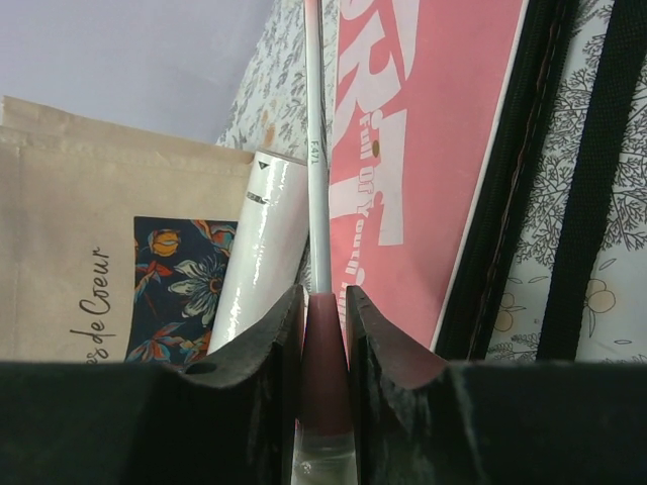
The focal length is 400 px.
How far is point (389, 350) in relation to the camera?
8.7 centimetres

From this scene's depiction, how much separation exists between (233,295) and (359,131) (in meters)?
0.18

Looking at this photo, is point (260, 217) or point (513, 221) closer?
point (513, 221)

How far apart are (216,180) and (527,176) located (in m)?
0.27

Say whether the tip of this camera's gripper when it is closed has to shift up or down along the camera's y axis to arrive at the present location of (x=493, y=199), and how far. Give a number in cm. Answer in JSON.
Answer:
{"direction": "up", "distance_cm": 4.3}

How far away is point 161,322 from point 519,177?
1.015 feet

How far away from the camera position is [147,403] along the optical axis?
3.2 cm

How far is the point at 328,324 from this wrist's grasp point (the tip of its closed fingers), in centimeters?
2.1

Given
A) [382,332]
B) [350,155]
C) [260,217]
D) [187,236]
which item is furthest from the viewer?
[187,236]

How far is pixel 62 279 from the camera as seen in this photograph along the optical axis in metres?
0.30

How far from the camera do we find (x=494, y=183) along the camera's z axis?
19.4 cm

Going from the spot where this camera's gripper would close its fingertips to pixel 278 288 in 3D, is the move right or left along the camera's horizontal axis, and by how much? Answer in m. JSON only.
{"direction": "left", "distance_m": 0.043}

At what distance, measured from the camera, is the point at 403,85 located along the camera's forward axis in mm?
248

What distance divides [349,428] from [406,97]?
0.20 m

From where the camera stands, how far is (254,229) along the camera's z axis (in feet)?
1.13

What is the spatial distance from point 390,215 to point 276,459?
0.19 meters

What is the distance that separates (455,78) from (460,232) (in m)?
0.09

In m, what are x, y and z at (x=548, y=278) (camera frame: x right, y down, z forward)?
(0.105, 0.015, 0.187)

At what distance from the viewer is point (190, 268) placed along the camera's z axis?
364mm

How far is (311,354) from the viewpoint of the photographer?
12.4 centimetres

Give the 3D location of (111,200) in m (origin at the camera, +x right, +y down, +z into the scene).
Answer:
(-0.178, -0.038, 0.325)

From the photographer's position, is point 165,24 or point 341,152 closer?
point 341,152

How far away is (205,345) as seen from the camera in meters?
0.41

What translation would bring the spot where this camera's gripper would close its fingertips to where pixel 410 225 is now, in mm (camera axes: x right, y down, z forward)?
(50, -31, 78)

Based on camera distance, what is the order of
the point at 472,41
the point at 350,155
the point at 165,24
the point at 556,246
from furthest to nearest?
the point at 165,24 → the point at 350,155 → the point at 472,41 → the point at 556,246

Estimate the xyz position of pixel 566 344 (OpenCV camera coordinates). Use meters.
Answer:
(0.107, 0.044, 0.176)
